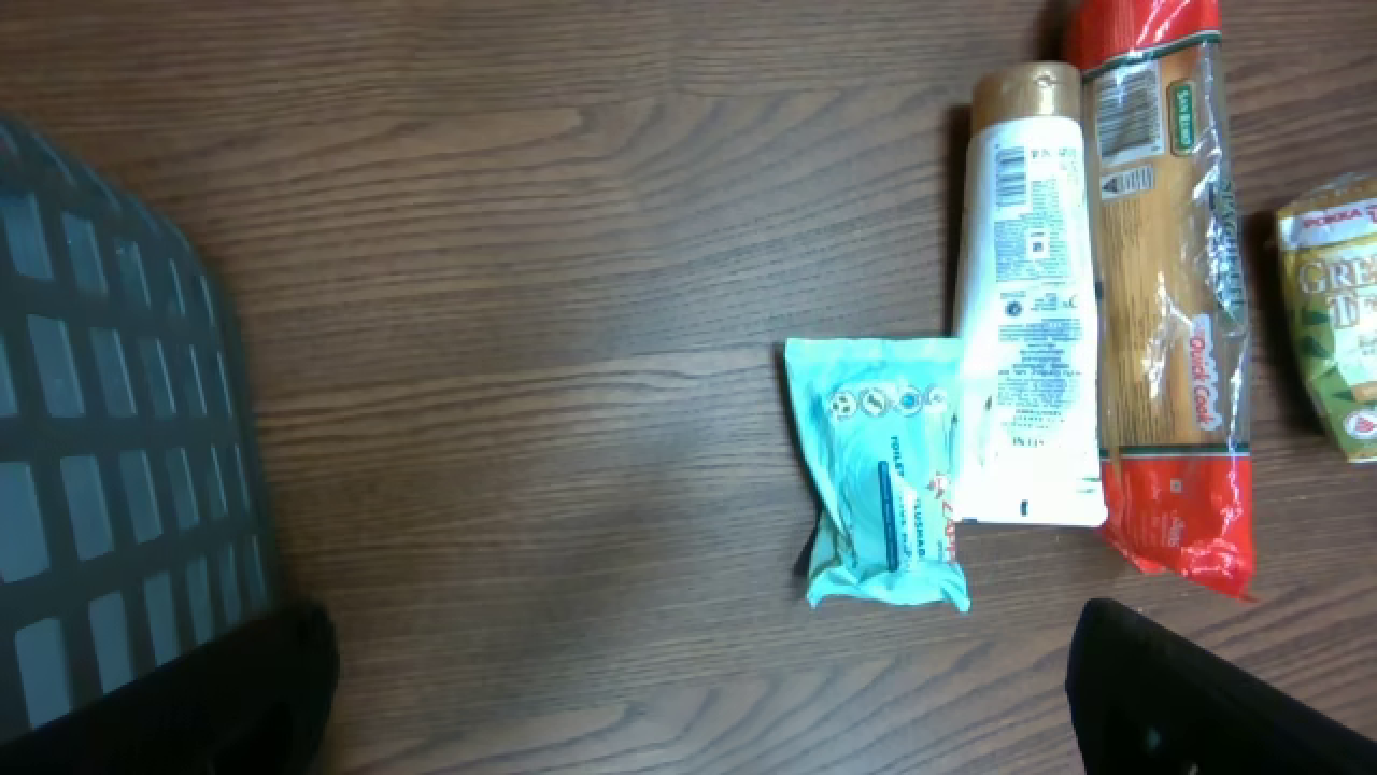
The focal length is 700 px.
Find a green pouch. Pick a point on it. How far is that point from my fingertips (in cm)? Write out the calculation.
Where the fingertips would meet: pixel (684, 636), depth ~ 9.5 cm
Green pouch: pixel (1339, 291), depth ~ 33.9 cm
Forward = object depth - fingertip depth = 33.9 - 9.5 = 24.4 cm
Right of the fingertips ~ 31.9 cm
Down from the fingertips ~ -8.1 cm
Straight-line distance = sqrt(forward**2 + right**2 + down**2) = sqrt(24.4**2 + 31.9**2 + (-8.1)**2) = 41.0 cm
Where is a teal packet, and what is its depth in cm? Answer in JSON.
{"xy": [883, 470], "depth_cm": 31.7}
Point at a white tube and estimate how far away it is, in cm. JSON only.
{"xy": [1025, 302], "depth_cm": 32.0}
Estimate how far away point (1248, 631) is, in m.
0.37
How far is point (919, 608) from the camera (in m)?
0.35
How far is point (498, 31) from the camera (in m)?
0.33
